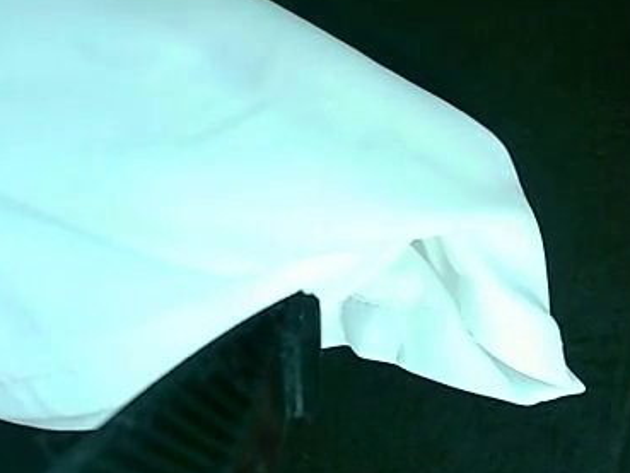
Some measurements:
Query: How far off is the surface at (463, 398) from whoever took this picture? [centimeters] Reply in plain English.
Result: Estimated at 24 cm.
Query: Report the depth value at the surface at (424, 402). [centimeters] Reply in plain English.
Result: The surface at (424, 402) sits about 24 cm away.
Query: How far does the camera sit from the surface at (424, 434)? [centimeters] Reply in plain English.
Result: Roughly 24 cm from the viewpoint.
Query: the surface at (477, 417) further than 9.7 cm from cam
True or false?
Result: true
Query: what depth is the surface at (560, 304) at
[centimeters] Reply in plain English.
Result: 23 cm.
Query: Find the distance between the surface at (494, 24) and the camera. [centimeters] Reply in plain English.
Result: The depth is 21 cm.
